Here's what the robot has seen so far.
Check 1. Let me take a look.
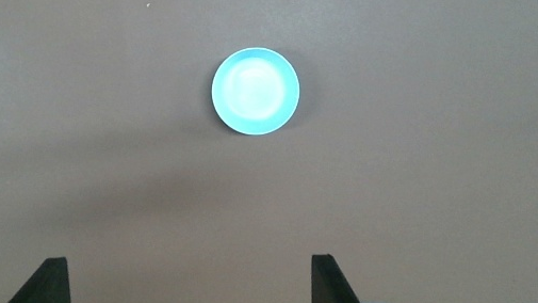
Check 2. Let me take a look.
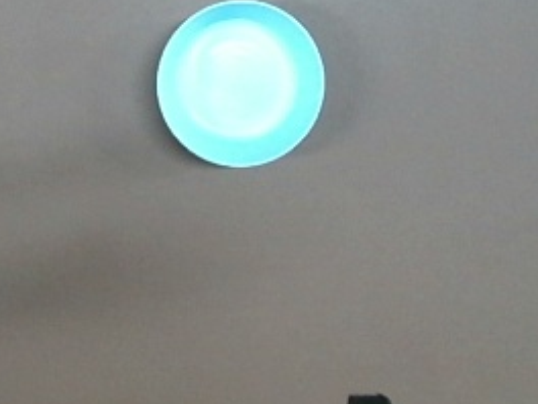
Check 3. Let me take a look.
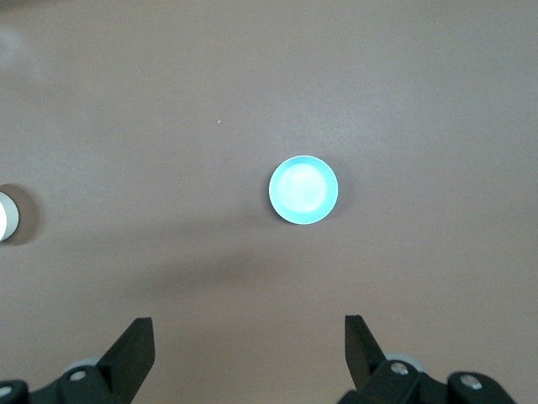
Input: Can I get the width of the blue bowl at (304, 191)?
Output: 121 mm
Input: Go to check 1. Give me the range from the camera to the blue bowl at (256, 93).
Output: 592 mm
